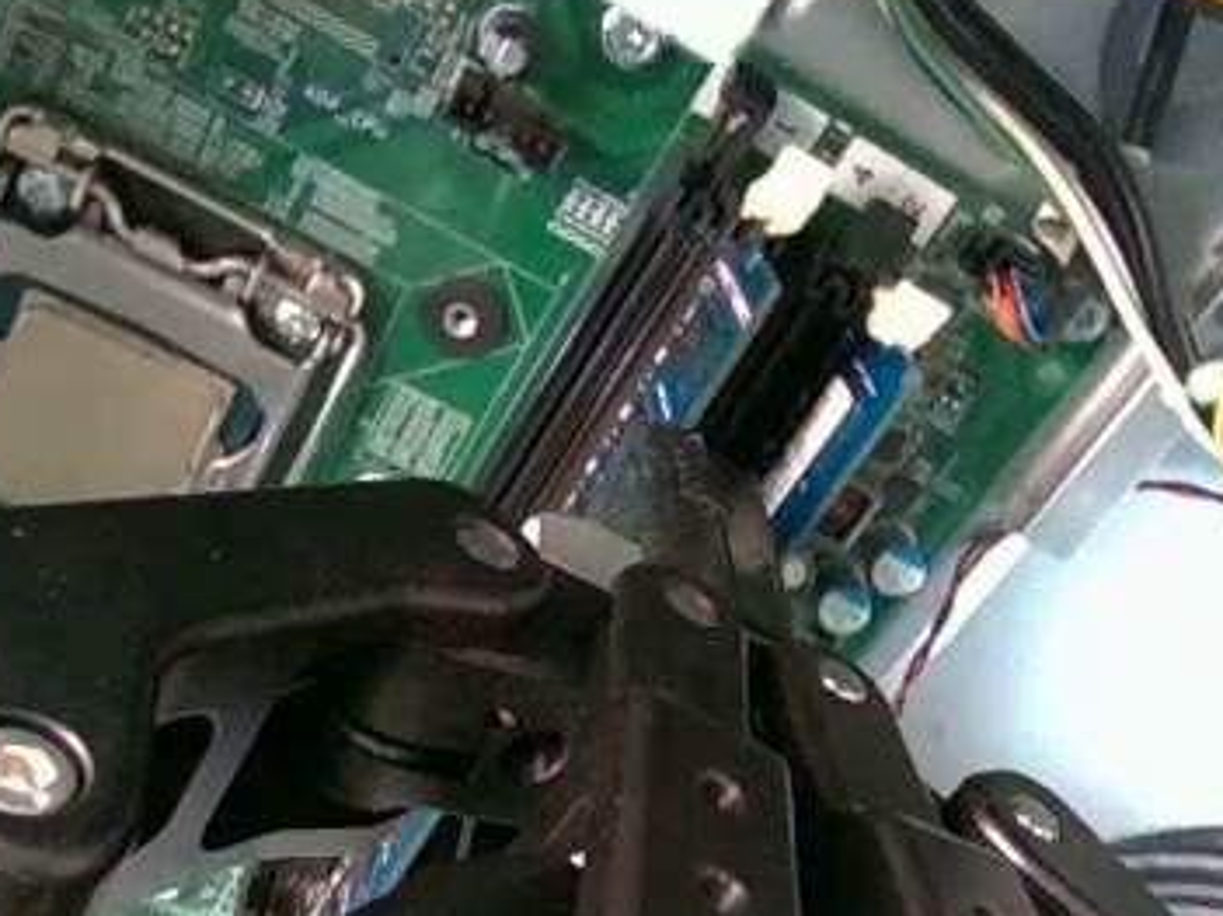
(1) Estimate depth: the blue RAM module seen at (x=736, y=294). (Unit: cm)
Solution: 16.5 cm.
